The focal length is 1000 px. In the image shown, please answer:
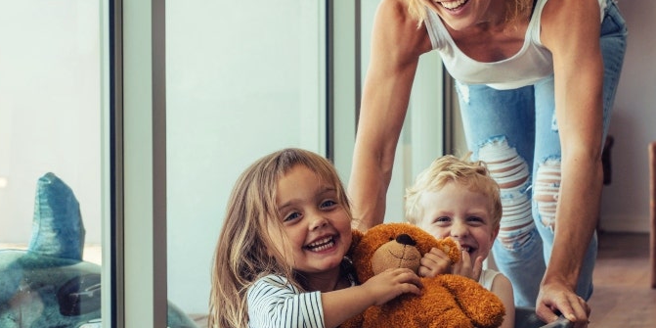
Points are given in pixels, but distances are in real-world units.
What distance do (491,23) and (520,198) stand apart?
411mm

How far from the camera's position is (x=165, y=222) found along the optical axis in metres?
1.71

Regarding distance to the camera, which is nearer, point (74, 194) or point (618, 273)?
point (74, 194)

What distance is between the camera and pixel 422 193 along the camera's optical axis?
1656mm

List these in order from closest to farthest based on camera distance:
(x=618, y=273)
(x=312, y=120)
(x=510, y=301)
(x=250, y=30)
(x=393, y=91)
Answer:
(x=510, y=301), (x=393, y=91), (x=250, y=30), (x=312, y=120), (x=618, y=273)

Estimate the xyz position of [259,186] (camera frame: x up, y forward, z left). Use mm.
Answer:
(-28, 1250, 85)

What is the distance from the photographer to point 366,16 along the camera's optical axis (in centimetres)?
291

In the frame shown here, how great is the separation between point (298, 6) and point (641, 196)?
4841mm

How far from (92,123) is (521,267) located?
87 centimetres

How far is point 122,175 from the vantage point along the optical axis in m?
1.71

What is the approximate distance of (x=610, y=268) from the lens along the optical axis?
476 cm

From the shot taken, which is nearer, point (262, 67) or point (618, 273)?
point (262, 67)

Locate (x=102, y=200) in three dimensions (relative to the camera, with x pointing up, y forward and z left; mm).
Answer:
(-60, 1685, 374)

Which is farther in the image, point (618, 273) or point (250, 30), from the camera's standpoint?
point (618, 273)

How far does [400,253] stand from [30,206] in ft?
1.97

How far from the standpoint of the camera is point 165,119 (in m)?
1.73

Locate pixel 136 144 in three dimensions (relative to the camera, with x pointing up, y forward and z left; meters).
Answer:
(0.03, 1.69, 0.32)

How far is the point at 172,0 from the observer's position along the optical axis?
186 cm

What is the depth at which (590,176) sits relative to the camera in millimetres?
1525

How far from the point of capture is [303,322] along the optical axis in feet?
3.46

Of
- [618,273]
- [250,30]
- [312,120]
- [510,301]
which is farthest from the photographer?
[618,273]

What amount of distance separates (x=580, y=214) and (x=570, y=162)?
0.30 feet

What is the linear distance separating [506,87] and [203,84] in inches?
23.5
